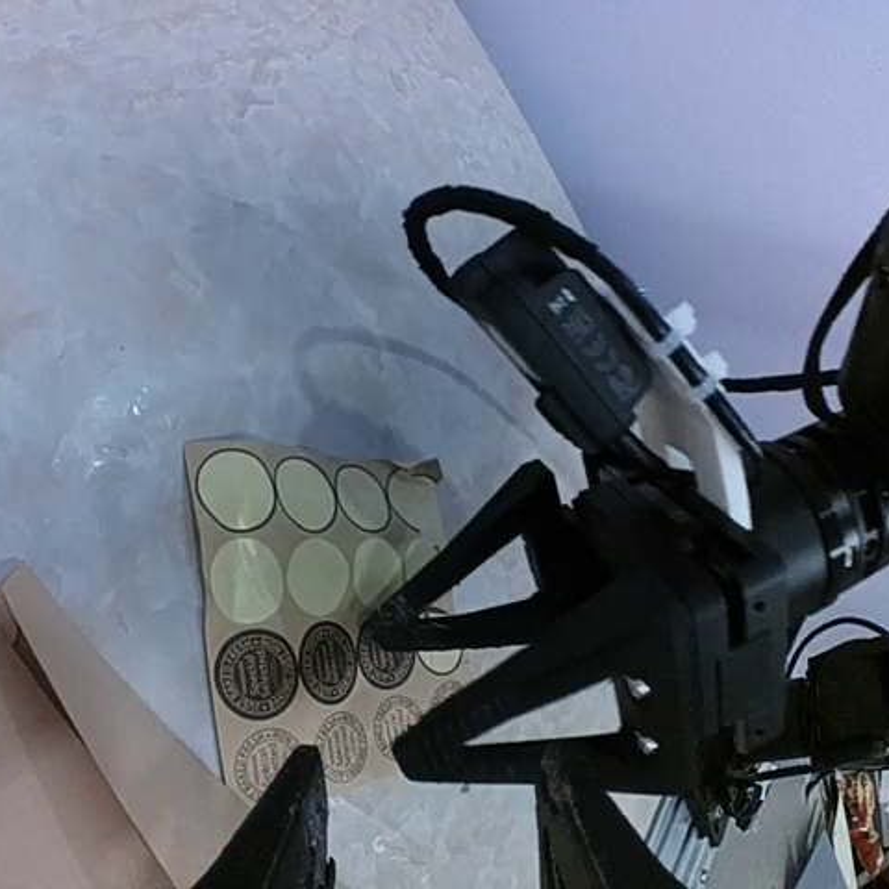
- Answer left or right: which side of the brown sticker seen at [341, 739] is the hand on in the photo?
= right
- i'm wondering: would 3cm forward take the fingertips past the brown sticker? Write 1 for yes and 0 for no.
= 0
